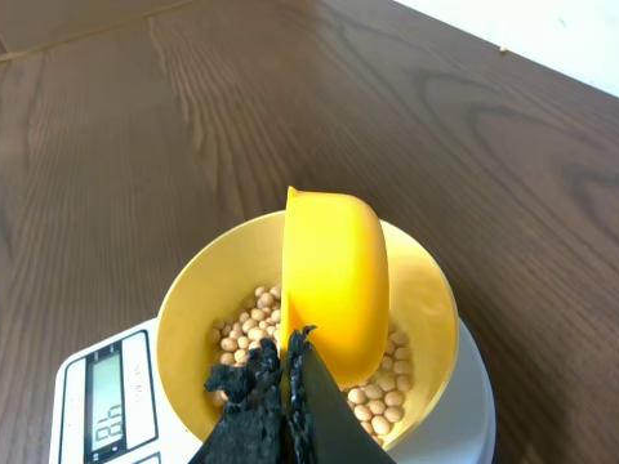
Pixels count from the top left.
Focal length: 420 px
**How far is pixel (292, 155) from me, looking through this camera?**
About 39 centimetres.

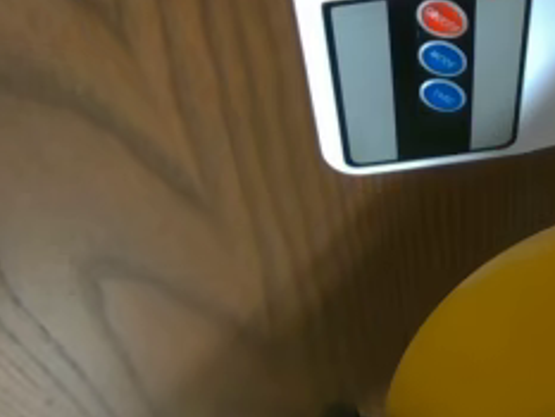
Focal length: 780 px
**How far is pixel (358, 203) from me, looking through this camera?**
About 29 centimetres.

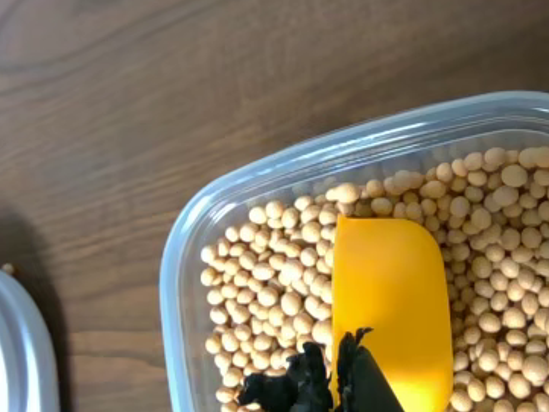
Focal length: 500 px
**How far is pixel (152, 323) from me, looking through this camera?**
About 28 centimetres.

